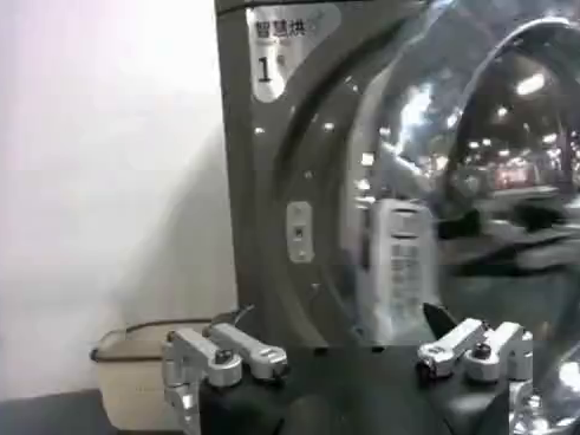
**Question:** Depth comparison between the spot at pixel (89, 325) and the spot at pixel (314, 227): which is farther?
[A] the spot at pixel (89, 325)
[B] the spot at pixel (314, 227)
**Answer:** [A]

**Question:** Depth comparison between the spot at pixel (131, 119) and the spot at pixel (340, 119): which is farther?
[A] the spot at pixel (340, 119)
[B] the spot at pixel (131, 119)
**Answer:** [B]

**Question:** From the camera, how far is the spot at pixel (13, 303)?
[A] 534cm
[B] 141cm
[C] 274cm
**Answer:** [B]

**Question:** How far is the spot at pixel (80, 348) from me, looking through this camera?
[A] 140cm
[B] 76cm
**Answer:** [A]

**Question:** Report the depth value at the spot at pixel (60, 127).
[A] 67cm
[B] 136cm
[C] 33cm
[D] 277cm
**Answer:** [B]

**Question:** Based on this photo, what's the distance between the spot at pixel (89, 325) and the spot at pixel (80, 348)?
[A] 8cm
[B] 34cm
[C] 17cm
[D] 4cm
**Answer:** [A]

